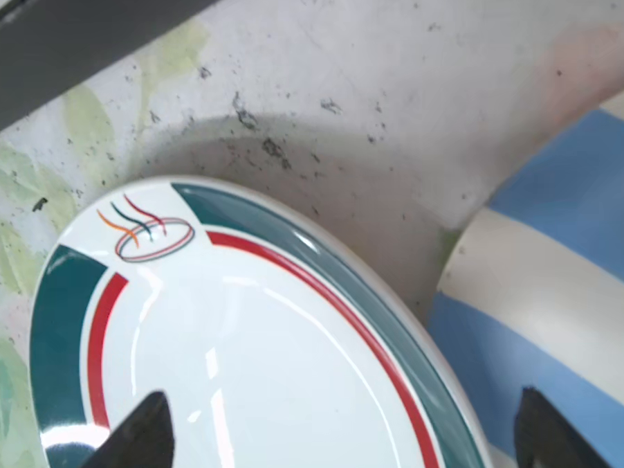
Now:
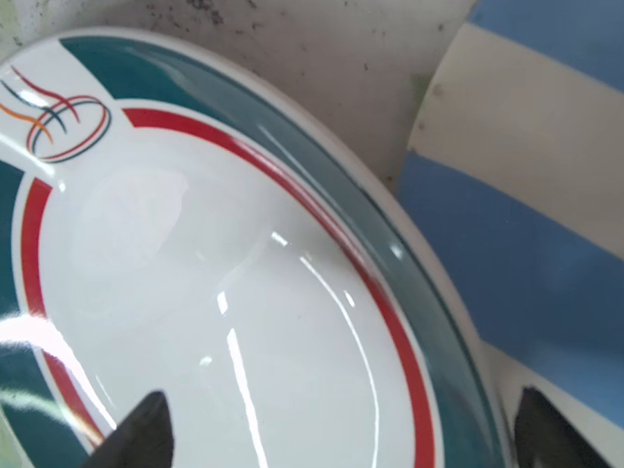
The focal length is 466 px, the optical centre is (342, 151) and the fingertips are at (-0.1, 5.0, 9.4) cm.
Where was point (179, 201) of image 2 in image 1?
[237, 300]
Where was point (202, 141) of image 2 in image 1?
[265, 261]
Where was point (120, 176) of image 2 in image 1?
[190, 278]
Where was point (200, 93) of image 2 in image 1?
[271, 231]
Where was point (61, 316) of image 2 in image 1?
[117, 389]
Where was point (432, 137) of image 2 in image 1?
[456, 283]
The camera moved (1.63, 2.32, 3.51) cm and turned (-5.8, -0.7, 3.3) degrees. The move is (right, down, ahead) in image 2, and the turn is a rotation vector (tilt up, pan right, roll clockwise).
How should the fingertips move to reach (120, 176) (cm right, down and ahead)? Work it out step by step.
Same point in image 1: (190, 278)
Lens distortion: small
Without the rotation = (190, 278) rotated by (5.8, 0.7, -3.3) degrees = (206, 236)
Disparity in x = 206 - 120 = 86 px
Pixels from centre = 206 - 342 = -136 px
Depth = (focal length · move right - pixels from centre · move ahead) / disparity = (466 · 1.63 - (-136) · 3.51) / 86 = (759.58 - (-477.36)) / 86 = 1236.94 / 86 = 14.4 cm
Right of the camera = (x - centre x) · depth / focal length = (120 - 342) · 14.4 / 466 = -6.9 cm
Down from the camera = (y - centre y) · depth / focal length = (176 - 151) · 14.4 / 466 = 0.8 cm
From the fingertips = (right, down, depth) - fingertips = (-6.9, 0.8, 14.4) - (-0.1, 5.0, 9.4) = (-6.8, -4.2, 5.0) cm
Would closing now pinch that exact spot? no
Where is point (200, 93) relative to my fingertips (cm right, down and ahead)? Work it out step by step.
Same point in image 1: (271, 231)
Lens distortion: small, but non-square pixels can throw off triangulation
Estimated depth ≈ 11.0 cm
Right of the camera = (x - centre x) · depth / focal length = (200 - 342) · 11.0 / 466 = -3.4 cm
Down from the camera = (y - centre y) · depth / focal length = (93 - 151) · 11.0 / 466 = -1.4 cm
From the fingertips = (right, down, depth) - fingertips = (-3.4, -1.4, 11.0) - (-0.1, 5.0, 9.4) = (-3.3, -6.4, 1.6) cm
Would closing now pinch that exact spot? no
